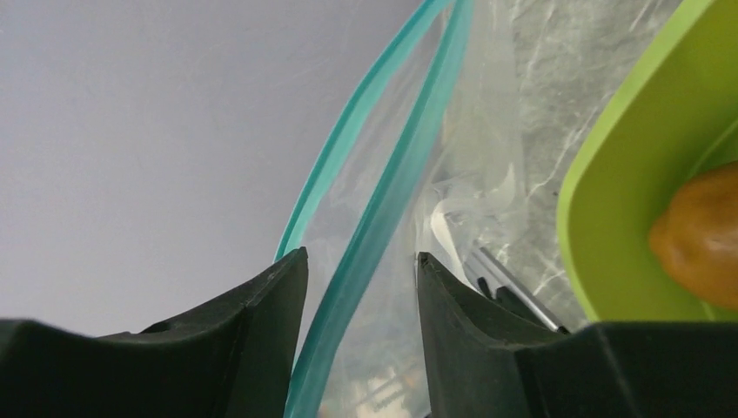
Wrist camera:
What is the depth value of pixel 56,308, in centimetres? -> It's 49.3 cm away.
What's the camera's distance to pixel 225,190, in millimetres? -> I'd say 478 mm.
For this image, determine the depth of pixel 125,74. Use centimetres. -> Estimated at 38.3 cm.
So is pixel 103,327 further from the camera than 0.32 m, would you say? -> yes
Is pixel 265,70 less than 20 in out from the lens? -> yes
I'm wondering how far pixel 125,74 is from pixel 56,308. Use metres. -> Best guess: 0.335 m.
